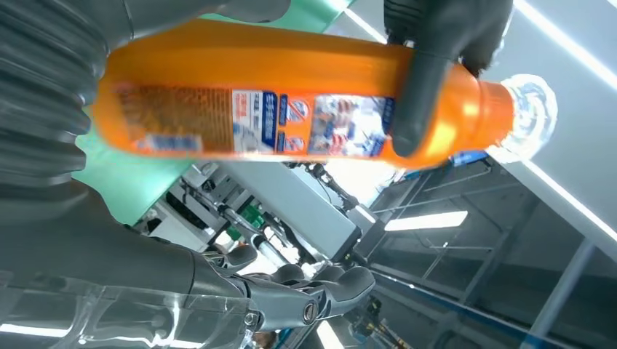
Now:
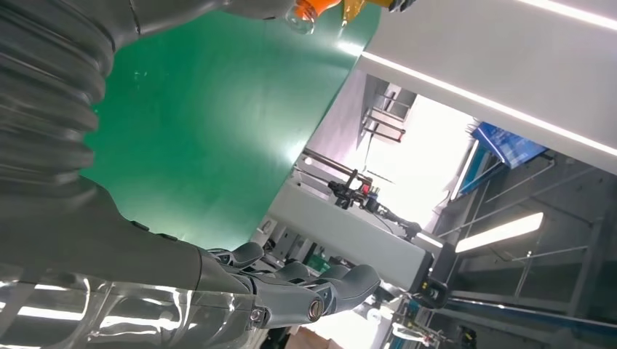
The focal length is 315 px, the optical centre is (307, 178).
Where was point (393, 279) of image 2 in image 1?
[319, 246]
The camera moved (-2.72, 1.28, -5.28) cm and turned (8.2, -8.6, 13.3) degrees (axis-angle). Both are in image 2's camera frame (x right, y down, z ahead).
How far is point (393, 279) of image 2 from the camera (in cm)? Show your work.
In image 1: (319, 246)
Lens distortion: small
Without the rotation = (319, 246) rotated by (-8.2, 8.6, -13.3) degrees = (390, 286)
Parallax in y = 286 - 279 = 7 px, too small to triangulate
Estimated depth ≈ 160.4 cm
